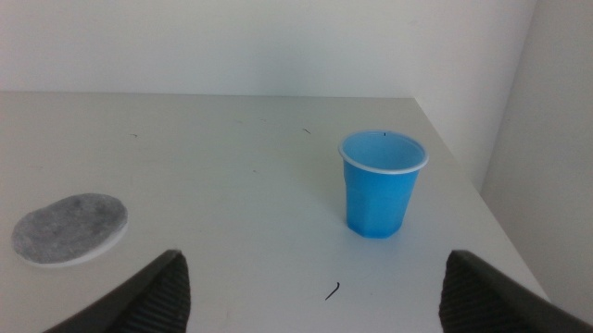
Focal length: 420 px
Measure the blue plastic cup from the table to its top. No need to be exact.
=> 3 inches
